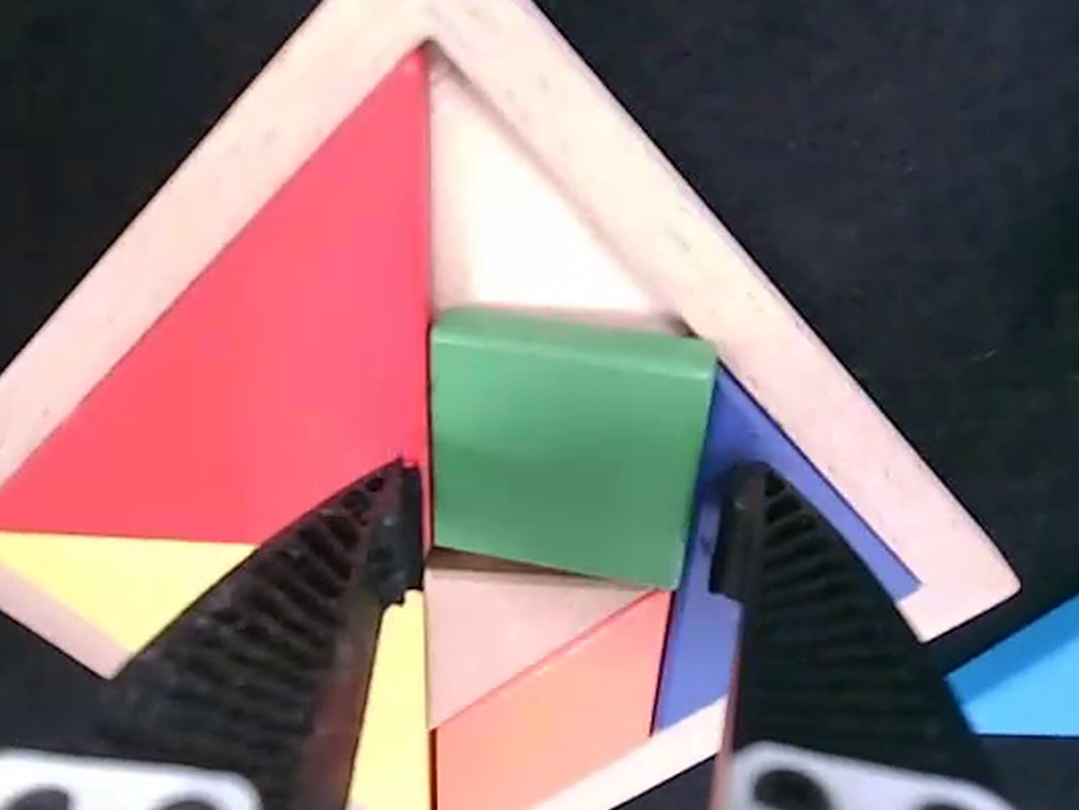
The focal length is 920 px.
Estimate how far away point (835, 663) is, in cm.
9.2
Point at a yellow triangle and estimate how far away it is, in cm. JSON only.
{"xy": [128, 584], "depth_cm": 15.2}
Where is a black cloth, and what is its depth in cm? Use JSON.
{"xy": [897, 82], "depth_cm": 11.1}
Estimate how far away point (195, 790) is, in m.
0.077
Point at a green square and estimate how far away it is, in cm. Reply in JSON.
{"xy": [569, 426], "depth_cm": 12.4}
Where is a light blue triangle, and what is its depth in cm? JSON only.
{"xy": [1067, 675], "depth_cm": 14.9}
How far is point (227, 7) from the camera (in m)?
0.110
